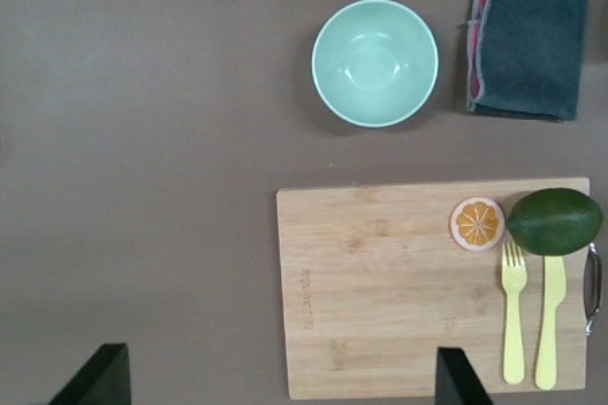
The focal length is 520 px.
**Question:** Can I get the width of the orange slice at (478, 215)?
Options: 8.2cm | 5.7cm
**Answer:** 5.7cm

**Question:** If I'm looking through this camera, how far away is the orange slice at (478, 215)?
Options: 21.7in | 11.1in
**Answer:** 21.7in

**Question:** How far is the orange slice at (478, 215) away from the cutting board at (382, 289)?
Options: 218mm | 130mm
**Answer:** 130mm

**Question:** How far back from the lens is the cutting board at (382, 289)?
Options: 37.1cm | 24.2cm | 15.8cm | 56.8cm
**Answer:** 56.8cm

